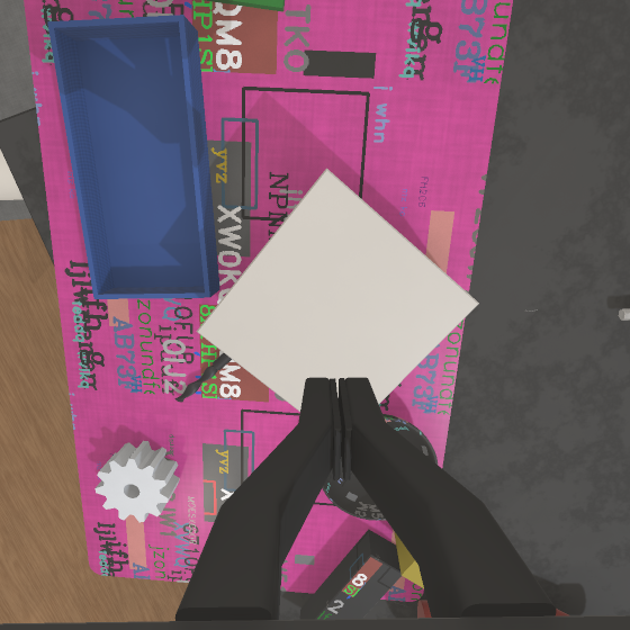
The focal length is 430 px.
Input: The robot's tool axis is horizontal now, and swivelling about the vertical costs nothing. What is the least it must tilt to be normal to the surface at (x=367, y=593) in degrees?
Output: 90 degrees.
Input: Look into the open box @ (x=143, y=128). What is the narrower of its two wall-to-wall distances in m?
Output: 0.071 m.
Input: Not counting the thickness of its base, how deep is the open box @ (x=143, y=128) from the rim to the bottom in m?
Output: 0.021 m.
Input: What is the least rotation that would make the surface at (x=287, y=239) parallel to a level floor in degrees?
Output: 0 degrees.
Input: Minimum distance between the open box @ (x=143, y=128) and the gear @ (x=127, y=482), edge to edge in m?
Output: 0.120 m.
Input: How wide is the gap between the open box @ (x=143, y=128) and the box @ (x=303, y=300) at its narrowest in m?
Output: 0.009 m.
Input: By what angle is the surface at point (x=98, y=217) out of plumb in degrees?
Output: 2 degrees.
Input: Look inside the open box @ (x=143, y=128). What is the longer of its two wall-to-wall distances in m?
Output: 0.152 m.
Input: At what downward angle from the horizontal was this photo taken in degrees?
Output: 74 degrees.
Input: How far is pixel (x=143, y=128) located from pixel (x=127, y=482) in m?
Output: 0.249 m.
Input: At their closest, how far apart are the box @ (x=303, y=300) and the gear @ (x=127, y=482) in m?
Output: 0.126 m.
